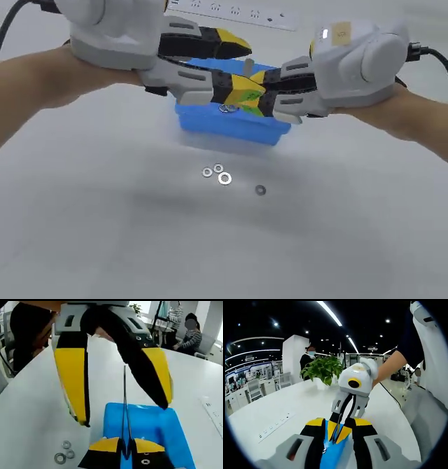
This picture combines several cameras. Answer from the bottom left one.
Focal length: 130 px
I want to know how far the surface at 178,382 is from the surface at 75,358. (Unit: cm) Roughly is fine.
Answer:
Estimated: 39 cm.
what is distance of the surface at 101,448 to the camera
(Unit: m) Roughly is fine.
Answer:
The camera is 0.09 m from the surface at 101,448.
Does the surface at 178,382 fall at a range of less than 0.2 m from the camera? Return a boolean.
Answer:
false
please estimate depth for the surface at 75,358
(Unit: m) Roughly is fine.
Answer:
0.08 m from the camera.
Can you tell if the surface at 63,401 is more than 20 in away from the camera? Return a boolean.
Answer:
false
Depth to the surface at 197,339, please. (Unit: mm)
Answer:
Around 1518 mm.
